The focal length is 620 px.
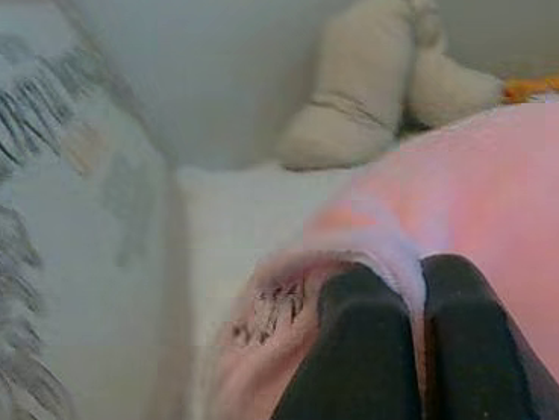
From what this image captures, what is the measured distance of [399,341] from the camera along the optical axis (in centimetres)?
6.9

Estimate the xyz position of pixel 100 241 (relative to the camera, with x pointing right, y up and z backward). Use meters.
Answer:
(-0.168, -0.031, -0.601)

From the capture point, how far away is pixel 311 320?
0.11m

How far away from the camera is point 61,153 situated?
2.108 feet

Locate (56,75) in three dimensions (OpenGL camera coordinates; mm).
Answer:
(-270, 164, -782)

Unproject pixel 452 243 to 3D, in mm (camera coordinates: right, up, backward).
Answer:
(33, -6, -113)

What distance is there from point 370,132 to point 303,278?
3.112 ft

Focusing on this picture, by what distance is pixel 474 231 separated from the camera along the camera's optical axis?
0.12 m

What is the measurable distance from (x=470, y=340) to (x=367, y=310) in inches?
0.51

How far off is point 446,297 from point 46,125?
0.64m

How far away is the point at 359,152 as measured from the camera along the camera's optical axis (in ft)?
3.35

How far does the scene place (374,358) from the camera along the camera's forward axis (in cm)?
6.6

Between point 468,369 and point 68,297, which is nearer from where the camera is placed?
point 468,369

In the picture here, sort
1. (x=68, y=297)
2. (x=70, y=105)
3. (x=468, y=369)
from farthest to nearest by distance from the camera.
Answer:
(x=70, y=105)
(x=68, y=297)
(x=468, y=369)

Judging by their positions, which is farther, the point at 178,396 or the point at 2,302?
the point at 178,396

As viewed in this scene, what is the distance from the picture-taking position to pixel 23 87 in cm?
65.0

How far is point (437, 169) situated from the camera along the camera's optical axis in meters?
0.14

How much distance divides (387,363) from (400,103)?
3.481 feet

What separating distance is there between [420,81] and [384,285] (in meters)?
1.05

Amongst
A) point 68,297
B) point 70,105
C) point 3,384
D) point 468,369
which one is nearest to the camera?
point 468,369

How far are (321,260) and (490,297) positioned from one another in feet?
0.10

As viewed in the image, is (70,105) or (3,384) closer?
(3,384)

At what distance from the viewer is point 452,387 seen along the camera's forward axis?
64mm
